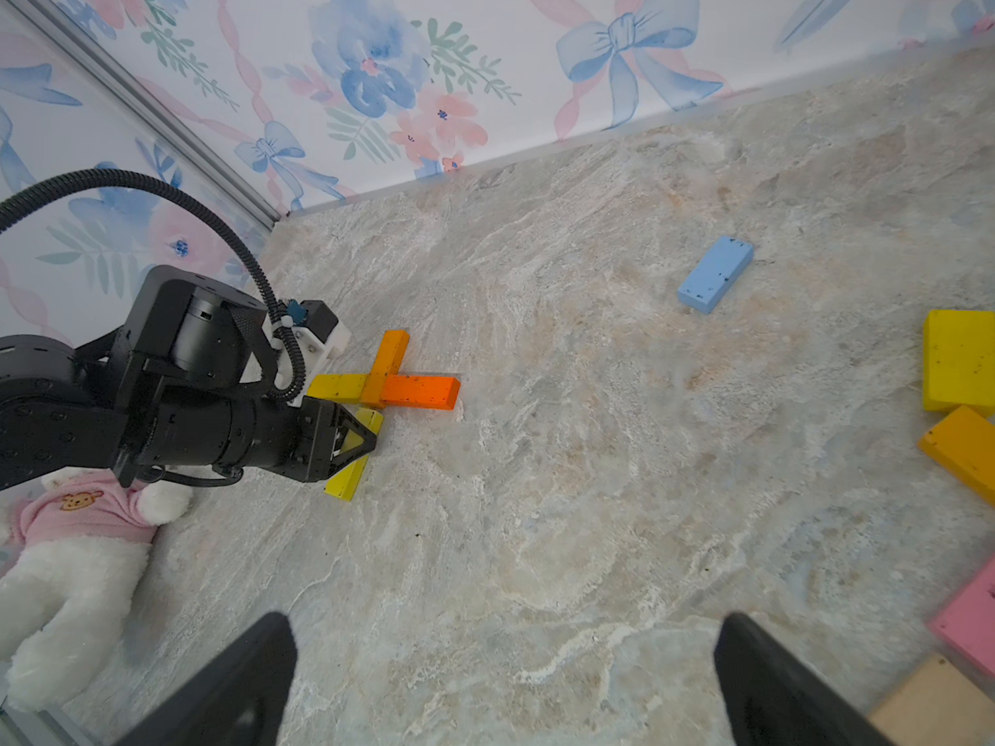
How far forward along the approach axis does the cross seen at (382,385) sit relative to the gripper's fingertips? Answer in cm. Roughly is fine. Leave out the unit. 37
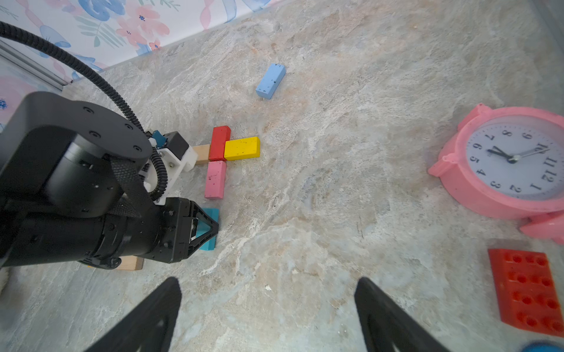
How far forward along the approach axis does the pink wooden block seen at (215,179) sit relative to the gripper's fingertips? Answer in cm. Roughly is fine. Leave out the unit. 23
